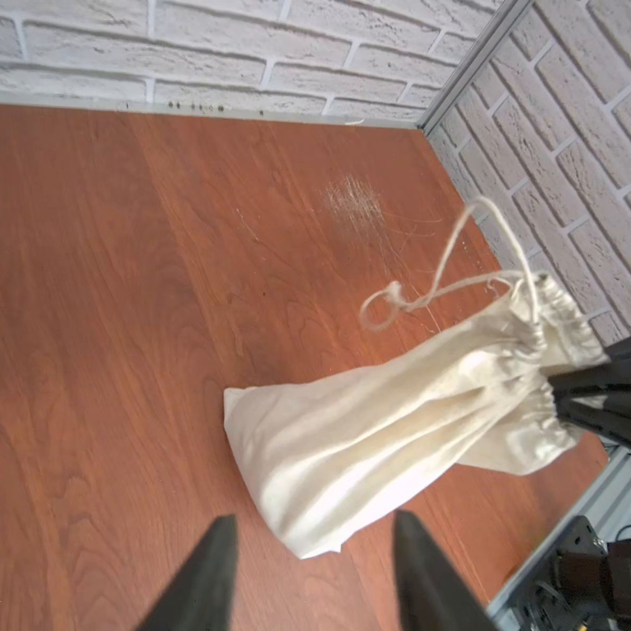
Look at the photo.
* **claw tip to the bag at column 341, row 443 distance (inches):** 4.2
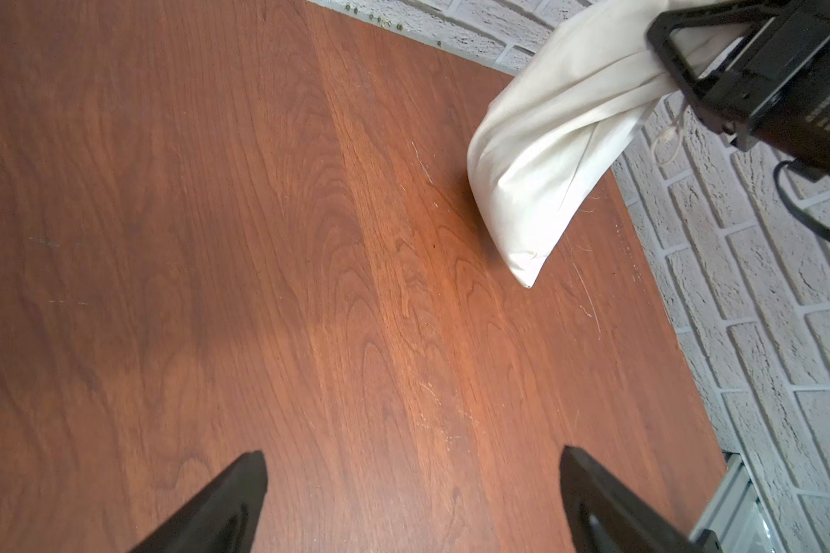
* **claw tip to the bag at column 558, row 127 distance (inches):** 11.0
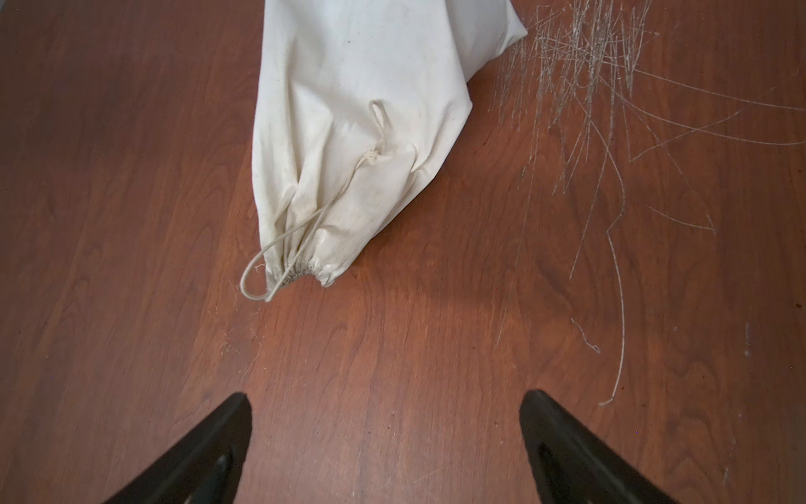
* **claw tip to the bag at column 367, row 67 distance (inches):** 7.8
